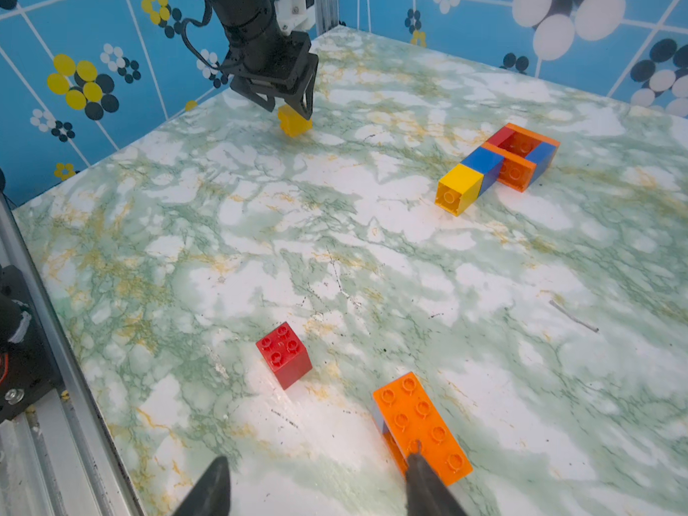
- Does the yellow brick near [457, 192] lie within pixel columns 0 to width / 2?
- No.
- A robot must accept the correct claim about distance to the camera. Which does it accept: the yellow brick near [457, 192] is nearer or the orange block near [417, 433] is nearer?
- The orange block is nearer.
- If a flash went off at the camera, which object would its light reach last, the yellow brick near [457, 192] or the orange block near [417, 433]?
- The yellow brick.
- With a dark bar growing down from the image's top, would the yellow brick near [457, 192] stay uncovered longer than the orange block near [417, 433]?
- No.
